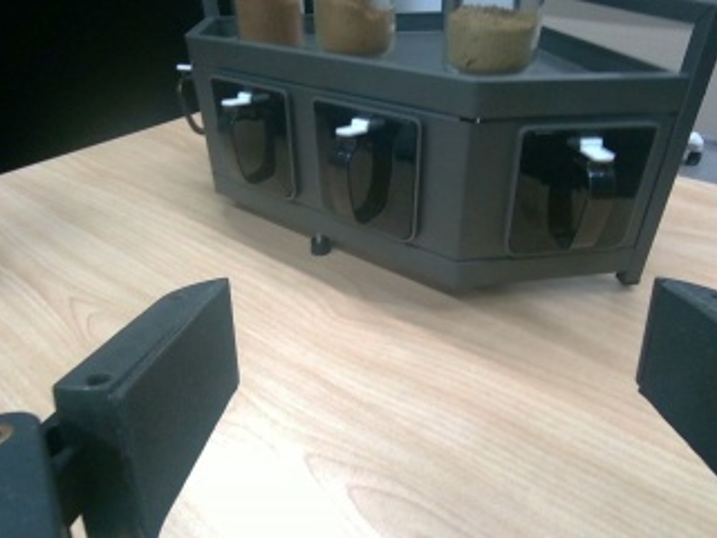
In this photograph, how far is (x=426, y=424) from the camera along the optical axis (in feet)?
0.843

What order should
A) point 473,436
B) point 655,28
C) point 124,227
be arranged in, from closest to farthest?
point 473,436 < point 124,227 < point 655,28

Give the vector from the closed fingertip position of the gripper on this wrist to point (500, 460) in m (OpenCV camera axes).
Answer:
(0.053, 0.088, 0.124)

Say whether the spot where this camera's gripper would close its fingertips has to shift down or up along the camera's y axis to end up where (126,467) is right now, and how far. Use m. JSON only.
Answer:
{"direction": "down", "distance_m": 0.020}

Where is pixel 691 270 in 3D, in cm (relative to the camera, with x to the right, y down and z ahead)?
(25.6, 0.1, 35.4)

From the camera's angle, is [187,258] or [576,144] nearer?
[576,144]

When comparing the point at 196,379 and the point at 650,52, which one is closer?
the point at 196,379

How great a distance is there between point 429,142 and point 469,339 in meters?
0.125

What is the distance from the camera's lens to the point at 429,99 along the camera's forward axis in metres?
0.270

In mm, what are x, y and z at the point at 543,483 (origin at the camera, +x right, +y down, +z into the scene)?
(88, 101, 224)

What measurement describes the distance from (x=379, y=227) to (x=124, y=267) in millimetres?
211

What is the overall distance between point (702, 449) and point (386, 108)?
0.249m

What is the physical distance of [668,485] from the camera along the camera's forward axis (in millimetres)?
218

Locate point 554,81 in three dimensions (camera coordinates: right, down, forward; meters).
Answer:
(0.104, -0.099, 0.249)

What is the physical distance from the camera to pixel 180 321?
8.2 centimetres

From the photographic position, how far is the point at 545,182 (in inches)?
10.98

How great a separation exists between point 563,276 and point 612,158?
0.313 ft

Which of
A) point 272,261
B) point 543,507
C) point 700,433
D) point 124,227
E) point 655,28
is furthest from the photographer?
point 655,28

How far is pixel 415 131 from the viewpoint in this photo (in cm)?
27.9

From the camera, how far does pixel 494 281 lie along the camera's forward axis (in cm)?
31.9

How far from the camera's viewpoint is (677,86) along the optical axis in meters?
0.256

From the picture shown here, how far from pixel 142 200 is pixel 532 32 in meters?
0.389

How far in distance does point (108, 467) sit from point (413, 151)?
24.8 cm

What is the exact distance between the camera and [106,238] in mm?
437

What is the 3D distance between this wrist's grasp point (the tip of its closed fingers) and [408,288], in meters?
0.245

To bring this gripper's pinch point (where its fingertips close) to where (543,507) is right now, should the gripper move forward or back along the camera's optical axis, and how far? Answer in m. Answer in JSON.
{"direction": "forward", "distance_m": 0.103}

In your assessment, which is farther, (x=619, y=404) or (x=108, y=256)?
(x=108, y=256)
